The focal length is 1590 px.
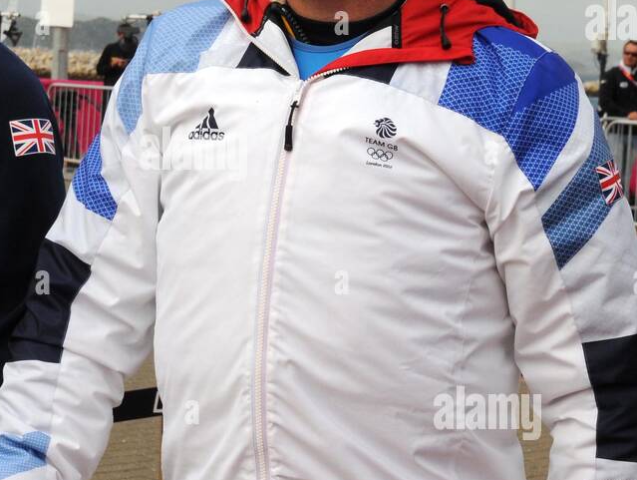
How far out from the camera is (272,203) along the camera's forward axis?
234 centimetres

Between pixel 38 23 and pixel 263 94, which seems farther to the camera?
pixel 38 23

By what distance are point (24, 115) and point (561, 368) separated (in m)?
1.07

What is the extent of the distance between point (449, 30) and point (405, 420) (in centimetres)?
59

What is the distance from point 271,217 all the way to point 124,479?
4.92 m

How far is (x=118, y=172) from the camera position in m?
2.52

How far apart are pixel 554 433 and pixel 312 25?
0.73 meters

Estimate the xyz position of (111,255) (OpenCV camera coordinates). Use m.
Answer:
(-0.32, 0.03, 2.47)

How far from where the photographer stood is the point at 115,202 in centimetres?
250

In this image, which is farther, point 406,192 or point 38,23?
point 38,23

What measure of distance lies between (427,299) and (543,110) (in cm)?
33

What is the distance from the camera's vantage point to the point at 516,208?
2316 millimetres

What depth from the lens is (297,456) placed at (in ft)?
7.60

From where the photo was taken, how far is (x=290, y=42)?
99.0 inches

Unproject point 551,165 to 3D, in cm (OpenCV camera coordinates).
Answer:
(34, -11, 233)

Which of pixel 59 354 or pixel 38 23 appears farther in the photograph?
pixel 38 23

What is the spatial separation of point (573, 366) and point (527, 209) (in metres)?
0.24

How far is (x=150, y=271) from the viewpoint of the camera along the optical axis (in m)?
2.51

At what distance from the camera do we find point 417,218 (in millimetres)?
2317

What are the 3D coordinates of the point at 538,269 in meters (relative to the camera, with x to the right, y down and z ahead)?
(0.31, 0.04, 2.32)

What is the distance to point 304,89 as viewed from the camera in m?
2.38
